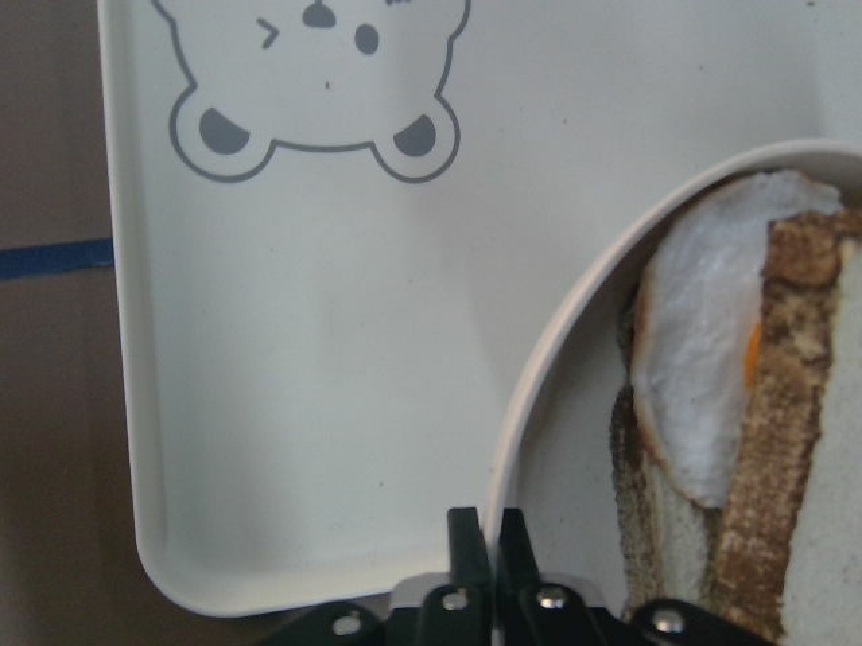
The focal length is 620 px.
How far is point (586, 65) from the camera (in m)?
0.235
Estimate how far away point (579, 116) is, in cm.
23.6
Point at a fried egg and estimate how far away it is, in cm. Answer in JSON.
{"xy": [698, 296], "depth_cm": 17.2}
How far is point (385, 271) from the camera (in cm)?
22.3
